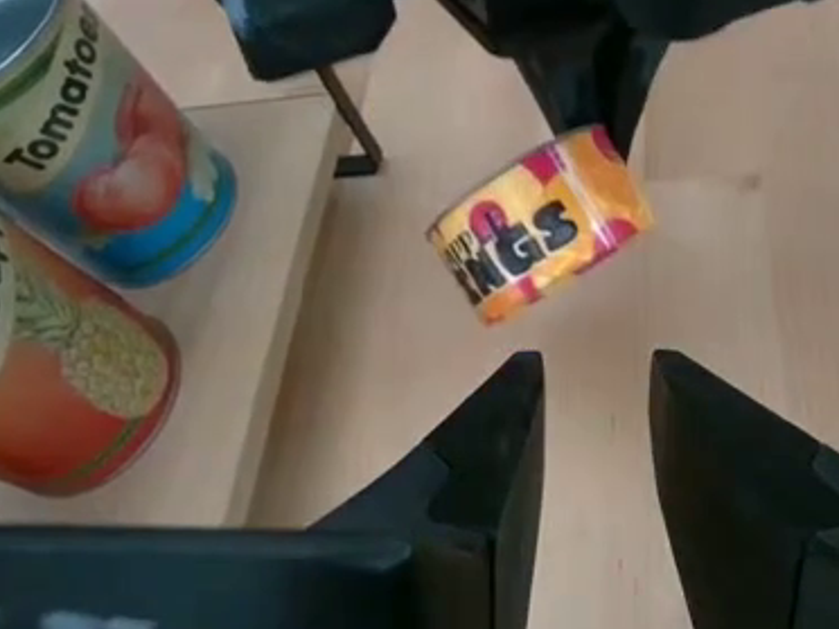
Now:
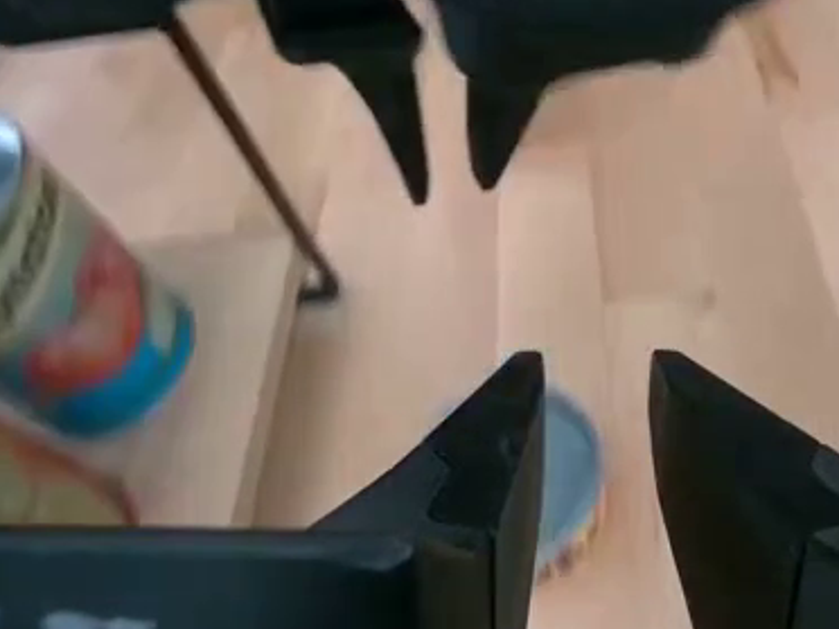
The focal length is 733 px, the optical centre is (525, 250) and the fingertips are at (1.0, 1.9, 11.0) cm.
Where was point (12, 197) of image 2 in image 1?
[50, 27]
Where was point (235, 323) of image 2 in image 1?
[275, 180]
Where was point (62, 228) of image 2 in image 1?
[100, 69]
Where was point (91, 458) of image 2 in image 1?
[135, 298]
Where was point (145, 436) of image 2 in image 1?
[187, 282]
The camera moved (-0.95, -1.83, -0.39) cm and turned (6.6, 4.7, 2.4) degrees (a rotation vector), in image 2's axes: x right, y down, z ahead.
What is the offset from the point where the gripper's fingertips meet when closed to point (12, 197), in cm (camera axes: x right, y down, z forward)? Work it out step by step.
Same point in image 1: (50, 27)
Lens distortion: small
With the camera's turn undone = (50, 27) rotated by (-6.6, -4.7, -2.4) degrees = (-33, 128)
Shift in y = 128 − 197 = -69 px
Pixels from centre = 128 − 250 = -122 px
Depth = (focal length × move down − pixels from centre × move ahead) ÷ shift = (733 × (-1.83) − (-122) × (-0.39)) ÷ (-69) = (-1341.39 − 47.58) ÷ (-69) = -1388.97 ÷ (-69) = 20.1 cm
Right of the camera ≈ -14.3 cm
Down from the camera ≈ -1.5 cm
Offset = (right, down, depth) − fingertips = (-14.3, -1.5, 20.1) − (1.0, 1.9, 11.0) = (-15.3, -3.4, 9.1) cm
Between the fingers? no
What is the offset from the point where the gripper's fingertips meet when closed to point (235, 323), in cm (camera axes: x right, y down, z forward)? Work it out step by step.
Same point in image 1: (275, 180)
Lens distortion: small
With the camera's turn undone = (275, 180) rotated by (-6.6, -4.7, -2.4) degrees = (206, 276)
Shift in y = 276 − 323 = -47 px
Pixels from centre = 276 − 250 = 26 px
Depth = (focal length × move down − pixels from centre × move ahead) ÷ shift = (733 × (-1.83) − 26 × (-0.39)) ÷ (-47) = (-1341.39 − (-10.14)) ÷ (-47) = -1331.25 ÷ (-47) = 28.3 cm
Right of the camera = (x − centre x) × depth ÷ focal length = (235 − 525) × 28.3 ÷ 733 = -11.2 cm
Down from the camera = (y − centre y) × depth ÷ focal length = (323 − 250) × 28.3 ÷ 733 = 2.8 cm
Offset = (right, down, depth) − fingertips = (-11.2, 2.8, 28.3) − (1.0, 1.9, 11.0) = (-12.2, 0.9, 17.3) cm
Between the fingers? no
